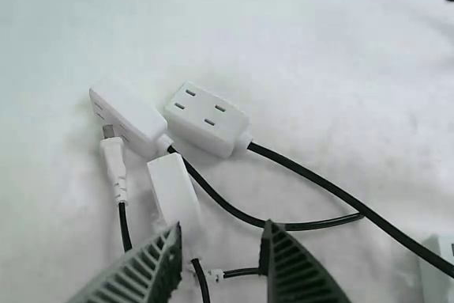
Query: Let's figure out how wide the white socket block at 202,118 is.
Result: About 2.9 cm.
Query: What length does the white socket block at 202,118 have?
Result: About 5.0 cm.
